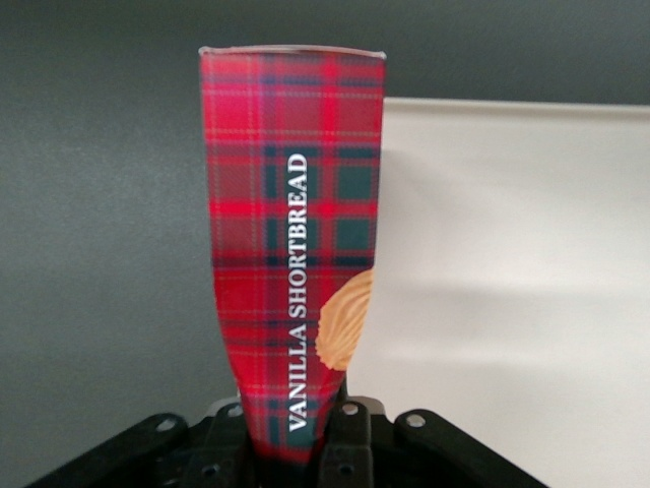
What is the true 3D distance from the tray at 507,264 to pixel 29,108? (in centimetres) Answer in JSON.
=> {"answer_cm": 30.6}
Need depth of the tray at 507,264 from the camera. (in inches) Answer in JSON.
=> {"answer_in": 9.8}
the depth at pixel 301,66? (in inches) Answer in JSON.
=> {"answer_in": 3.2}
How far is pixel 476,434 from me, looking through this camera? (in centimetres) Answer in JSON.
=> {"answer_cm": 24.8}
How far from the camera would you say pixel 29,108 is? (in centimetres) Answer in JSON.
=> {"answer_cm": 23.3}
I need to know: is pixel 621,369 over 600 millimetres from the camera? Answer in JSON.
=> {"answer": false}
